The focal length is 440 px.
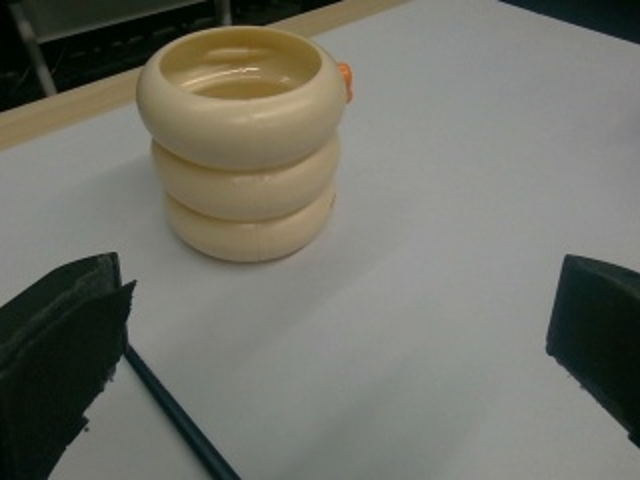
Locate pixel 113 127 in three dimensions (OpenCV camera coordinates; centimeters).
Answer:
(-16.3, -8.9, 33.4)

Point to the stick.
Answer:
(175, 415)

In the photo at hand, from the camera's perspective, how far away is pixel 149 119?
194mm

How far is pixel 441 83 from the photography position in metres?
0.417

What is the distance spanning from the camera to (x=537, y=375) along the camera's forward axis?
21.8cm

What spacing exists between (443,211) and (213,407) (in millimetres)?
191

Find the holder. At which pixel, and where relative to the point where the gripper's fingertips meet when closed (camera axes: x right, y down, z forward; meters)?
(243, 141), offset (-0.037, -0.050, 0.072)

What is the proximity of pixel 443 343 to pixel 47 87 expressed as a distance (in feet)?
5.476

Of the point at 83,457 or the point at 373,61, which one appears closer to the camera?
the point at 83,457

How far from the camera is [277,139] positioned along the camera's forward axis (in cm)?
19.0

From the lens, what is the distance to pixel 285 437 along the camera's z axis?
188 mm

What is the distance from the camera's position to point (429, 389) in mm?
209

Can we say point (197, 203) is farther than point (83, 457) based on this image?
Yes

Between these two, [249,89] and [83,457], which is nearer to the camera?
[83,457]

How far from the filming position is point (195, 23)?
82.95 inches

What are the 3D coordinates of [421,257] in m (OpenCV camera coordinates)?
(0.061, 0.010, 0.266)

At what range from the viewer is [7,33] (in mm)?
1355

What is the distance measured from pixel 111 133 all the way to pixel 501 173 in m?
0.298

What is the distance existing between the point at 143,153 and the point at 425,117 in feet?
0.761
